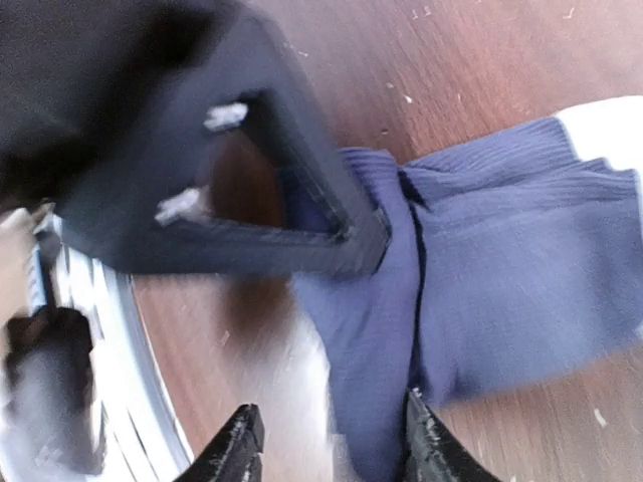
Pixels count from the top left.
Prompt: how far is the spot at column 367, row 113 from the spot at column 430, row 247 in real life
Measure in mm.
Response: Around 60 mm, point to point.

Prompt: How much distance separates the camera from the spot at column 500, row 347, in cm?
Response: 9.8 cm.

